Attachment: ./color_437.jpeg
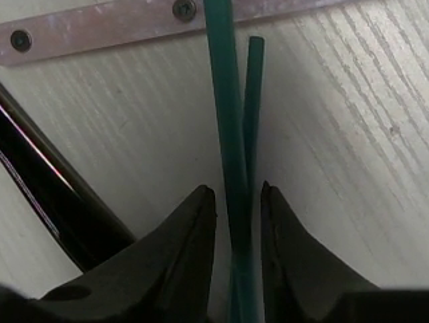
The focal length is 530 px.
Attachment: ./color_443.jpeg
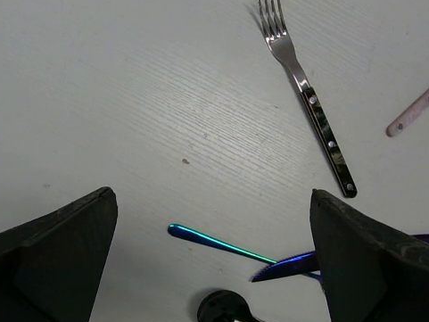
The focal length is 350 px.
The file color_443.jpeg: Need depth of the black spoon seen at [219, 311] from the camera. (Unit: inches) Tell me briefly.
Roughly 12.1 inches from the viewpoint.
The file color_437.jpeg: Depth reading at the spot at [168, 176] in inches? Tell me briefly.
Estimated at 6.1 inches.
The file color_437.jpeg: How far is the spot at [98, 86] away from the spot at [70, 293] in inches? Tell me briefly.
That's roughly 3.4 inches.
